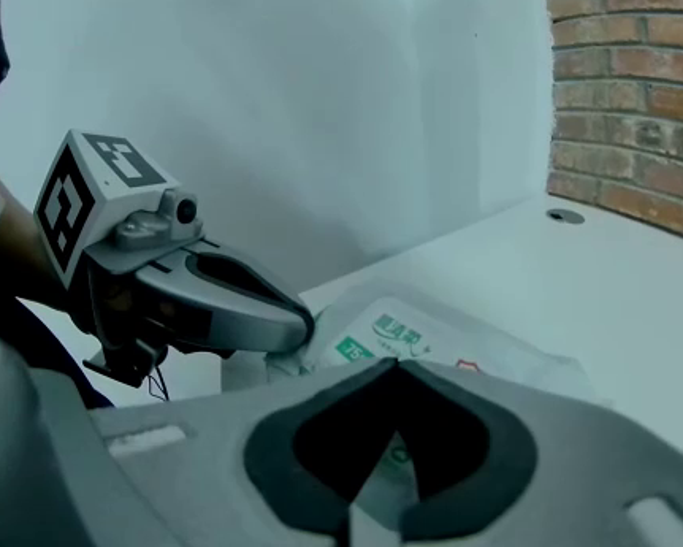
Estimate the distance from the camera to the spot at pixel x=284, y=78.

Approx. 11.5 in.

how far away is the spot at pixel x=312, y=352 from the camera in this shot

Approx. 5.9 in.

which one is more distant the spot at pixel x=580, y=233 or the spot at pixel x=197, y=271

The spot at pixel x=580, y=233.

For this image, determine the depth of the spot at pixel x=509, y=103.

Approx. 10.8 in.

Less than 7 in between the lens and the spot at pixel x=468, y=205? Yes or no?

No.

